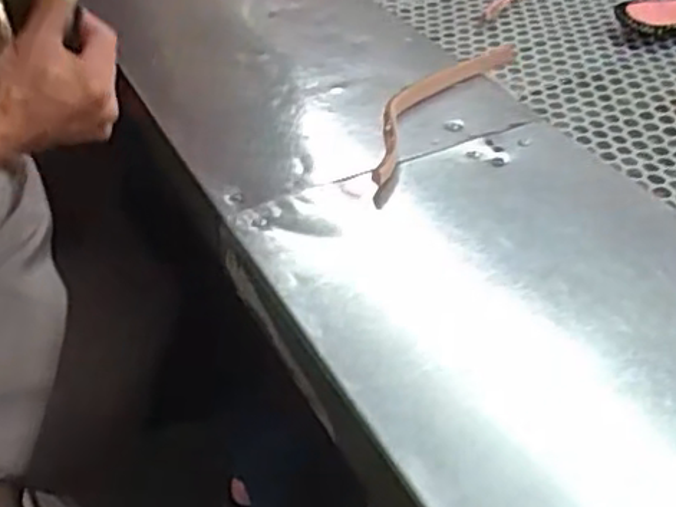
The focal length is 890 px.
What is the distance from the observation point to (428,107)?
63.0 centimetres

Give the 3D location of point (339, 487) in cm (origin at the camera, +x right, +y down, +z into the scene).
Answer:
(0.2, 33.0, 127.2)

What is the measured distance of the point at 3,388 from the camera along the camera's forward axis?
69.6 centimetres

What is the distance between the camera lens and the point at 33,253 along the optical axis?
73.1 cm

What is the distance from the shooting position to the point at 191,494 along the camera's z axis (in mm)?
1341

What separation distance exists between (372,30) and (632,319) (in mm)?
404

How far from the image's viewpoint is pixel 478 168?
0.574m

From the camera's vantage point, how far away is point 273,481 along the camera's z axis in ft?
4.302

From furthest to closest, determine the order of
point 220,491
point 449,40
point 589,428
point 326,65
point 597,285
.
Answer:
point 220,491 > point 449,40 > point 326,65 > point 597,285 > point 589,428

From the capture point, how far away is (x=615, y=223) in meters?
0.514

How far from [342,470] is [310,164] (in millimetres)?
773

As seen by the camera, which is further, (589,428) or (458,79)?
(458,79)

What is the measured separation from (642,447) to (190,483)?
1.050 m

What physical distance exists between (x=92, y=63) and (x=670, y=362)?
417 mm

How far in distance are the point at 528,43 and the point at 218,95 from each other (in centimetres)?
26.7

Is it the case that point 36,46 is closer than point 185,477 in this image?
Yes

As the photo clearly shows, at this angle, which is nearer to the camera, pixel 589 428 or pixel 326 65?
pixel 589 428

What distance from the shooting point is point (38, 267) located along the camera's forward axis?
0.731 meters

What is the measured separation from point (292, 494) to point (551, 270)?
0.917m

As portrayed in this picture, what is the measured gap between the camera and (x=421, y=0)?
84.7cm

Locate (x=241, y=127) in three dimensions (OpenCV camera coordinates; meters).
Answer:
(-0.069, -0.090, 0.638)

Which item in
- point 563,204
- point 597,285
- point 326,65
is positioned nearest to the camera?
point 597,285

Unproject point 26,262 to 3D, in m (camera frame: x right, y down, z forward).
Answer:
(-0.246, 0.007, 0.715)
